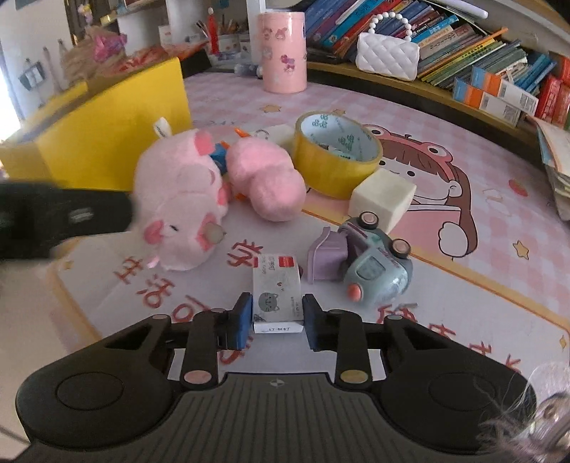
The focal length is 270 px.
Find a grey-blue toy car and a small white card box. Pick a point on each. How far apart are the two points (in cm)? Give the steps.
Grey-blue toy car: at (363, 265), depth ≈ 15.3 cm
Small white card box: at (276, 289), depth ≈ 14.5 cm
Offset in the image plane ≈ 5.4 cm
Depth offset = 15.3 − 14.5 = 0.8 cm
Distance = √(offset in the image plane² + depth offset²) = √(5.4² + 0.8²) = 5.5 cm
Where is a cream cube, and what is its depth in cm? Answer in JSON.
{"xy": [383, 198], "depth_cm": 20.4}
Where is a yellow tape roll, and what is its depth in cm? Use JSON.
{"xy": [335, 157], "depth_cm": 21.5}
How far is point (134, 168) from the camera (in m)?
0.270
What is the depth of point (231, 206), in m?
0.246
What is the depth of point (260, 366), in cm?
15.1
